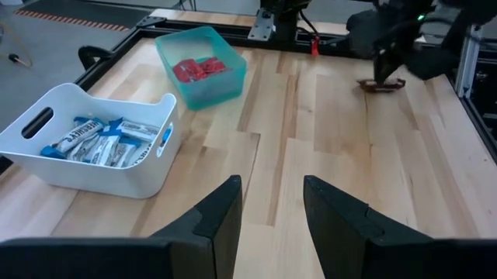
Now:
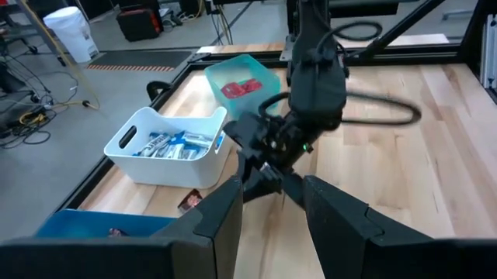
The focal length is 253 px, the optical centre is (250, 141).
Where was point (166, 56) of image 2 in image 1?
[119, 13]
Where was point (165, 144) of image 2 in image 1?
[93, 134]
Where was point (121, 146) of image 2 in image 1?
[27, 136]
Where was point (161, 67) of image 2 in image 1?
[112, 26]
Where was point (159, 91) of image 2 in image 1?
[96, 59]
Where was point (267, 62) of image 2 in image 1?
[233, 38]
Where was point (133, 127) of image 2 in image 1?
[49, 109]
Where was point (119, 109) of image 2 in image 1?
[58, 70]
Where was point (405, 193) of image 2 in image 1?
hidden
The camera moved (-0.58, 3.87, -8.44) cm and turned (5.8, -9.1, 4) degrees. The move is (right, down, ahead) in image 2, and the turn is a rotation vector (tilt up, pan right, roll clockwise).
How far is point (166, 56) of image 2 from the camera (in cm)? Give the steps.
Match in image 1: (119, 13)
Lens distortion: small
With the camera's turn undone = (119, 13) rotated by (-5.8, 9.1, -4) degrees = (164, 58)
Parallax in x = 164 − 166 = -2 px, too small to triangulate
Depth by eye ≈ 312.0 cm
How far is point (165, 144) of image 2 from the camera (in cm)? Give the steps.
Match in image 1: (93, 134)
Lens distortion: small
With the camera's turn undone = (93, 134) rotated by (-5.8, 9.1, -4) degrees = (144, 168)
Parallax in y = 168 − 144 = 24 px
Pixels from centre = 168 − 141 = 27 px
Depth = (focal length × move down − pixels from centre × move ahead) ÷ parallax = (253 × 3.87 − 27 × (-8.44)) ÷ 24 = (979.11 − (-227.88)) ÷ 24 = 1206.99 ÷ 24 = 50.3 cm
